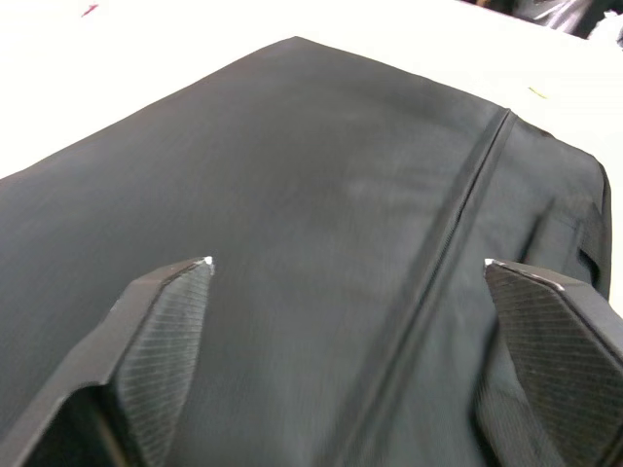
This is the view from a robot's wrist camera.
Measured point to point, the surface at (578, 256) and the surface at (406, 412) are 144 millimetres apart.
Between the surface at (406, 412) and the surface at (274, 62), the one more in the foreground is the surface at (406, 412).
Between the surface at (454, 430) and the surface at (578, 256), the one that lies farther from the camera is the surface at (578, 256).
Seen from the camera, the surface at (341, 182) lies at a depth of 229 millimetres.
